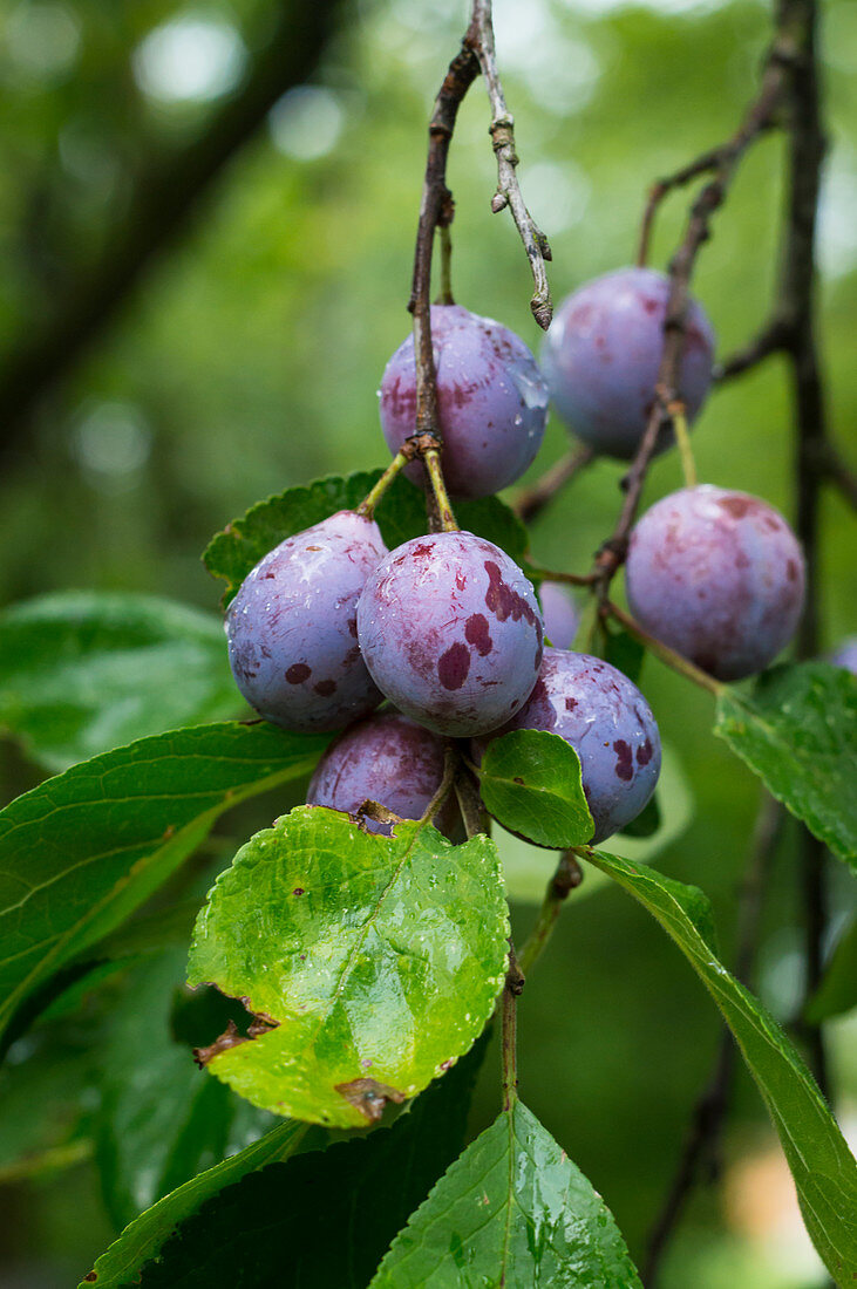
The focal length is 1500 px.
* **length (the purple plum at (307, 627)) (mm):** 42
* **width of the damaged leaf at (352, 961) (mm):** 52
* **lens-to-purple plum at (307, 627) distance (mm):** 289
* **viewer distance to the damaged leaf at (352, 961) (mm):** 262
